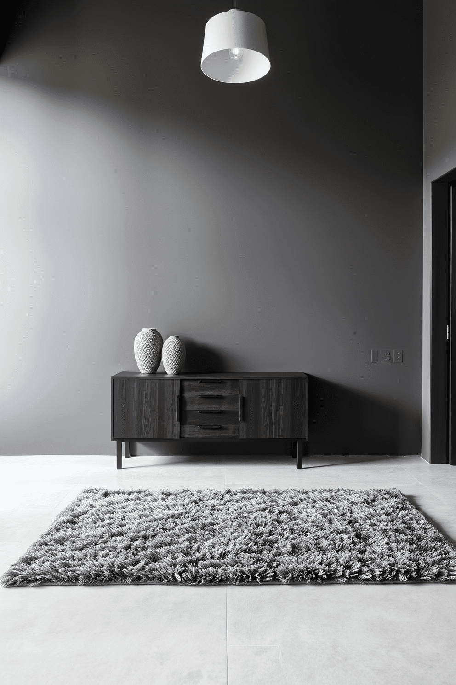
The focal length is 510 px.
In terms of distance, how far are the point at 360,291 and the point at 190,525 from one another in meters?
2.21

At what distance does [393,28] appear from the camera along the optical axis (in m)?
3.74

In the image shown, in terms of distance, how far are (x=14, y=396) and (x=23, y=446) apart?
0.38 metres

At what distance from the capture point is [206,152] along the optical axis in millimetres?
3736

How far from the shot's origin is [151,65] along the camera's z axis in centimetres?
374

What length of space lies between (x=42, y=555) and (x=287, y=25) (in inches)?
149

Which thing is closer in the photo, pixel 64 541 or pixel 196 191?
pixel 64 541

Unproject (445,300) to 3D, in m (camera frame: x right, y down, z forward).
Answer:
(1.53, -0.29, 3.58)

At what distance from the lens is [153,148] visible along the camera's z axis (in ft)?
12.3

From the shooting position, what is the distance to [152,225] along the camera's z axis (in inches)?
147

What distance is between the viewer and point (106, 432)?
377 cm

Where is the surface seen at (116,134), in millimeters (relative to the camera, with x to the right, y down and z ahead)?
(-819, -1524, 3742)

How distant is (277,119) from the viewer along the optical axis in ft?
12.3

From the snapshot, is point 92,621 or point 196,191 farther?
point 196,191

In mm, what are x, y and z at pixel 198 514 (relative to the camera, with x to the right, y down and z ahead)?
(-139, 818, 2420)

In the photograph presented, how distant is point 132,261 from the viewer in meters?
3.75

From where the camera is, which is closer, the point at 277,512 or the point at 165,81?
the point at 277,512

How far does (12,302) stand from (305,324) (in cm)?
216

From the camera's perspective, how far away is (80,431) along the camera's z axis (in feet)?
12.4

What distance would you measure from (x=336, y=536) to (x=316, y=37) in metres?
3.44

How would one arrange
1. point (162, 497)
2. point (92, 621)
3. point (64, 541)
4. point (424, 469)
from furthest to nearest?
point (424, 469) > point (162, 497) > point (64, 541) > point (92, 621)

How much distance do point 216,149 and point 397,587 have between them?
10.0 feet

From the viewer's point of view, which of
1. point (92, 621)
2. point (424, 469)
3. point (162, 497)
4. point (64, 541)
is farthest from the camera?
point (424, 469)
